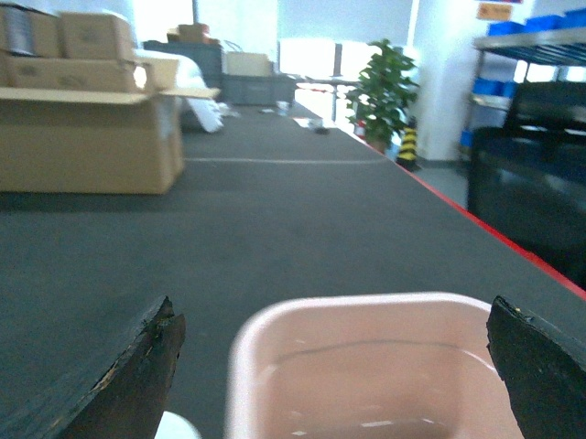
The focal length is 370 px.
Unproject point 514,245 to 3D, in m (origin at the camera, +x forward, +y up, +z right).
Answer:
(0.793, -0.038, 0.459)

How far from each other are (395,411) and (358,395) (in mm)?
43

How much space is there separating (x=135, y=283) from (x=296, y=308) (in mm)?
398

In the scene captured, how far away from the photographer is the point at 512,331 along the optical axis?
90 mm

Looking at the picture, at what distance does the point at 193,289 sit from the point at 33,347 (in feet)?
0.703

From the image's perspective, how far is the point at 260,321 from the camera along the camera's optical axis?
27.9 centimetres

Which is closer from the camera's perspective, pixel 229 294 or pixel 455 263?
pixel 229 294

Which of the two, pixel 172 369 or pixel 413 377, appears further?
pixel 413 377

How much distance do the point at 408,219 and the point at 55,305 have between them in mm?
726

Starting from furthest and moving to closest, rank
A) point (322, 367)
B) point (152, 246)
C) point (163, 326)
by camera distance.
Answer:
point (152, 246) → point (322, 367) → point (163, 326)

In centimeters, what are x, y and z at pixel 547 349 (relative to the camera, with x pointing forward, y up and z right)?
(7.8, -2.6, 5.3)

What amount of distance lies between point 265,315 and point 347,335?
0.263ft

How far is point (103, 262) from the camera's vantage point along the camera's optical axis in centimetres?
64.8

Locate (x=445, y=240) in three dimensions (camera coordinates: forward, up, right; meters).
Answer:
(0.803, -0.028, 0.314)

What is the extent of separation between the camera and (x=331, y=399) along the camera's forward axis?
337mm

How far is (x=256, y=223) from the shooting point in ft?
2.730

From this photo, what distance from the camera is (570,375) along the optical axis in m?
0.072

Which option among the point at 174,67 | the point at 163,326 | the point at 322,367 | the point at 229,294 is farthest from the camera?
the point at 174,67

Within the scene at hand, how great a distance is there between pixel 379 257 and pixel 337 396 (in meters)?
0.412

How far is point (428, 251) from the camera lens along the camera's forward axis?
29.54 inches

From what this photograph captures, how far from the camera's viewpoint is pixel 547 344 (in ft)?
0.257

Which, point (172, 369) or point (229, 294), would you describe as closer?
point (172, 369)

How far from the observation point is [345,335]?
1.045 feet
